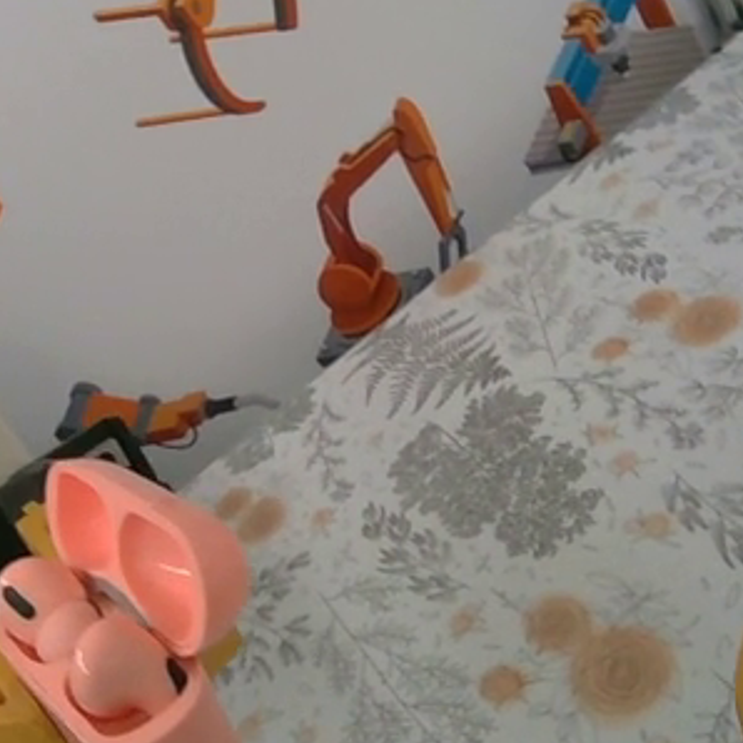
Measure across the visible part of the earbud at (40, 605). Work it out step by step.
Actual size ≈ 1.5 cm
Edge pixels: (16, 635), (69, 572)
Size in pixels = √((69 - 16)² + (635 - 572)²) = 82 px
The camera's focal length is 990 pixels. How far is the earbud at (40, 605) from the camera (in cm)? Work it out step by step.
Distance = focal length · actual size / size in pixels = 990 · 1.5 / 82 = 18.1 cm
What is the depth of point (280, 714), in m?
0.523
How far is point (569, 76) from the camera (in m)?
0.839
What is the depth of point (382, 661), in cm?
50.9
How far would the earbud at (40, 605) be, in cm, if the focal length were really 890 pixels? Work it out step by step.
Distance = focal length · actual size / size in pixels = 890 · 1.5 / 82 = 16.3 cm
